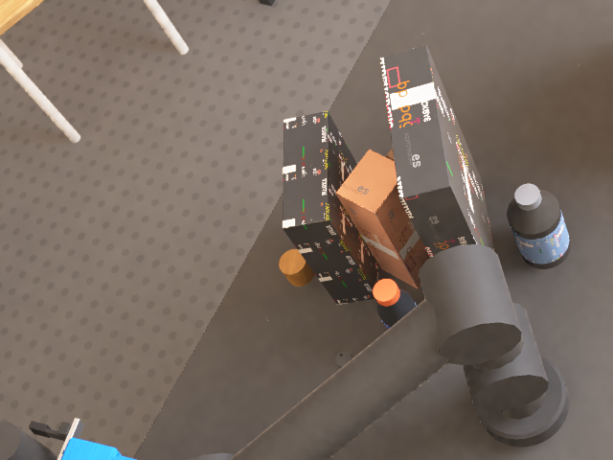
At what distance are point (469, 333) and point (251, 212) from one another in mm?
1732

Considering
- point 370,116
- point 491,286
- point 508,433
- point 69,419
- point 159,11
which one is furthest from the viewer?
point 159,11

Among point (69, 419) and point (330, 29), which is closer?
point (69, 419)

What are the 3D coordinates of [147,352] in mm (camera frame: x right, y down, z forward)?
(-372, 287, 2734)

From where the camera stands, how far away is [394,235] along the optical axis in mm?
1424

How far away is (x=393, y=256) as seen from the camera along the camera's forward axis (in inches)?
58.03

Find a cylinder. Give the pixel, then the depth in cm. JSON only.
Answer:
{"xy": [295, 268], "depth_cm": 156.8}

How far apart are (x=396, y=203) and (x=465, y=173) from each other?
9.1 centimetres

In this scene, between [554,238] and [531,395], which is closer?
[531,395]

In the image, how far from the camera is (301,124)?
1.458 metres

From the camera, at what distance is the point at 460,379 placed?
4.754 ft

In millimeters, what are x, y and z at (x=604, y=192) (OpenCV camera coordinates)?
(387, -49, 1509)

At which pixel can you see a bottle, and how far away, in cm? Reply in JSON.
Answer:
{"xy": [538, 227], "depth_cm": 140.4}

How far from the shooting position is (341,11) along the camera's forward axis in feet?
10.038

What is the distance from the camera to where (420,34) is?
68.64 inches

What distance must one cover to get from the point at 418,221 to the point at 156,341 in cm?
155.2

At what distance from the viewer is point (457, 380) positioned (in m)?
1.449

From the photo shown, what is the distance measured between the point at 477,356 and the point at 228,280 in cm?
162.1

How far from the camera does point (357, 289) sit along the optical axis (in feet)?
5.000
